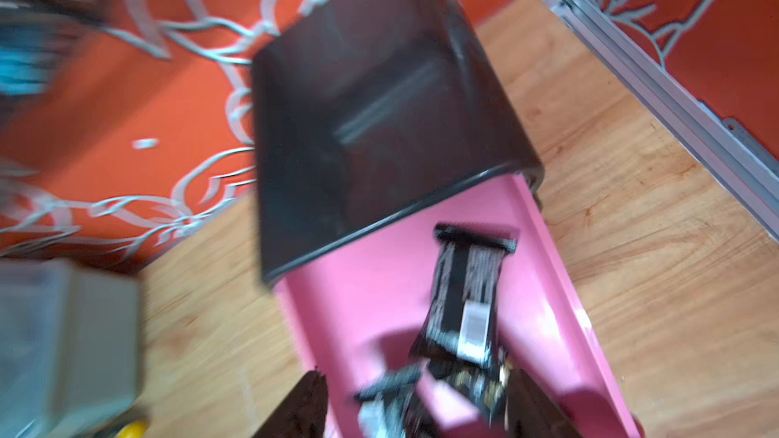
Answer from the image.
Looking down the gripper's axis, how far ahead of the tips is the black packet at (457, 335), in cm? That'd be 6.4 cm.
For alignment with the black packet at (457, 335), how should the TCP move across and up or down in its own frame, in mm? Move the gripper 24 mm right and 47 mm down.
